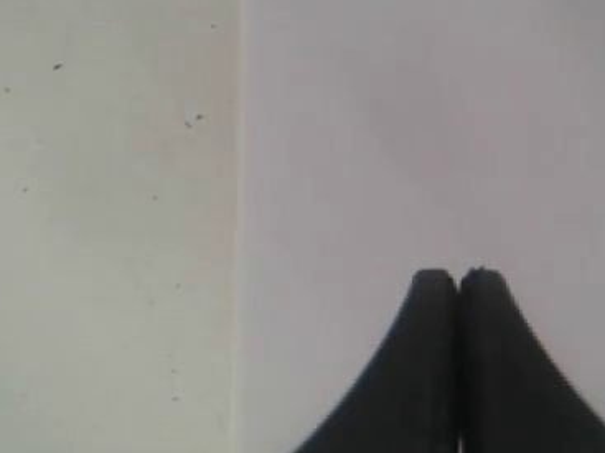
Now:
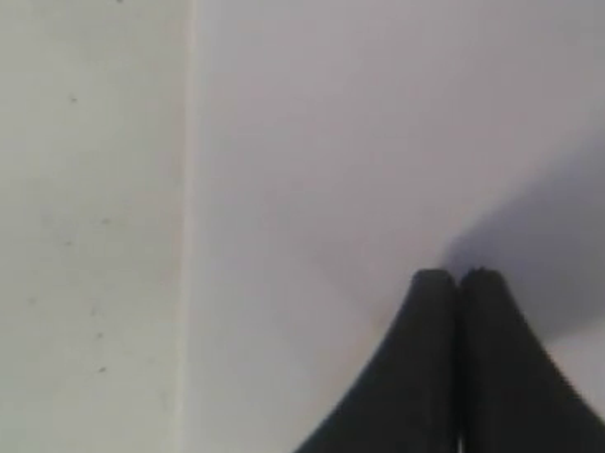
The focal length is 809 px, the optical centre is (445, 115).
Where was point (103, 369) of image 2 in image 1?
[176, 400]
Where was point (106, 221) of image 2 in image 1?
[179, 287]
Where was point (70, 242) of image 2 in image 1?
[153, 304]
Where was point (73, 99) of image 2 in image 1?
[156, 199]
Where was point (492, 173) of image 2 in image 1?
[464, 241]
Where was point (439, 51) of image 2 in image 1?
[420, 152]
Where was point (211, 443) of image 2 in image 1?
out of view
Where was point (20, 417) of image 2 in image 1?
[115, 438]
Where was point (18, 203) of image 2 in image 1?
[116, 276]
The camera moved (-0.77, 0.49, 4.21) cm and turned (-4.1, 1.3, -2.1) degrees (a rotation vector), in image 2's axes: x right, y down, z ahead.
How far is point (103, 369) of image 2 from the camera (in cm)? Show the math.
Same point in image 1: (176, 400)
Lens distortion: small
Corrected for the turn = (176, 400) rotated by (4.1, -1.3, 2.1) degrees = (152, 328)
Disparity in x = 152 - 103 = 49 px
Pixels from centre = 152 - 445 = -293 px
Depth = (focal length * move right - pixels from centre * move ahead) / disparity = (809 * (-0.77) - (-293) * 4.21) / 49 = (-622.93 - (-1233.53)) / 49 = 610.6 / 49 = 12.5 cm
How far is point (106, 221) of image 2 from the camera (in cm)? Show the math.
Same point in image 1: (179, 287)
Lens distortion: small
Corrected for the turn = (179, 287) rotated by (4.1, -1.3, 2.1) degrees = (157, 218)
Disparity in x = 157 - 106 = 51 px
Pixels from centre = 157 - 445 = -288 px
Depth = (focal length * move right - pixels from centre * move ahead) / disparity = (809 * (-0.77) - (-288) * 4.21) / 51 = (-622.93 - (-1212.48)) / 51 = 589.55 / 51 = 11.6 cm
